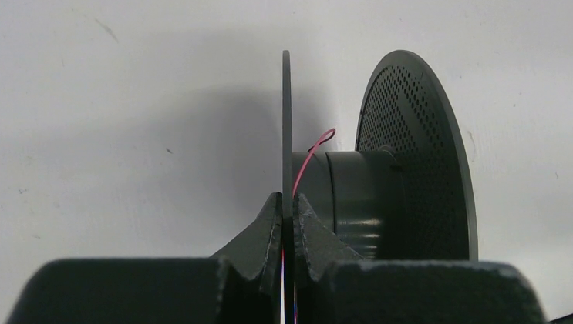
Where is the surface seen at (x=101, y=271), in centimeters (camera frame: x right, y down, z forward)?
(-1.8, 1.1, 3.3)

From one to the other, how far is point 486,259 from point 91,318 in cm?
43.7

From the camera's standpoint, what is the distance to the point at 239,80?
32.7cm

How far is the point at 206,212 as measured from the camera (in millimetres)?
319

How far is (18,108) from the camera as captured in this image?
29.3 cm

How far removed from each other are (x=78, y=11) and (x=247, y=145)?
0.20m

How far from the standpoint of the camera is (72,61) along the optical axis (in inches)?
11.86

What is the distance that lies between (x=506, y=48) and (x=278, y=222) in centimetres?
41.0

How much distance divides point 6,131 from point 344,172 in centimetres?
29.6

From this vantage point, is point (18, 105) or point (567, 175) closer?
point (18, 105)

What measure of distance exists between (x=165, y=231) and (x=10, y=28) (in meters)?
0.22

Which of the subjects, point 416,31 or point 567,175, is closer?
point 416,31

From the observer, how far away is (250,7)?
0.33 metres

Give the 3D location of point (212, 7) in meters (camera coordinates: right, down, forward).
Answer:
(-0.072, -0.150, 0.324)

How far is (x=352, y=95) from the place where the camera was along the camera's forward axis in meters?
0.35

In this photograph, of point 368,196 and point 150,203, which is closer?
point 368,196

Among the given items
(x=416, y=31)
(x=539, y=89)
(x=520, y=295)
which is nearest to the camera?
(x=520, y=295)

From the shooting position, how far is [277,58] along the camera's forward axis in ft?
1.09

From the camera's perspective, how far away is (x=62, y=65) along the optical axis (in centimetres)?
30.0

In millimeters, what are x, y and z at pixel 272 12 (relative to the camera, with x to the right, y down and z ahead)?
(-14, -150, 334)

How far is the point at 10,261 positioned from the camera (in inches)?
11.42

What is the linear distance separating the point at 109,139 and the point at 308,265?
0.29 meters

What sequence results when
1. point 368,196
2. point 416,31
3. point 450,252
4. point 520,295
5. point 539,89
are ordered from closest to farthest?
1. point 520,295
2. point 450,252
3. point 368,196
4. point 416,31
5. point 539,89
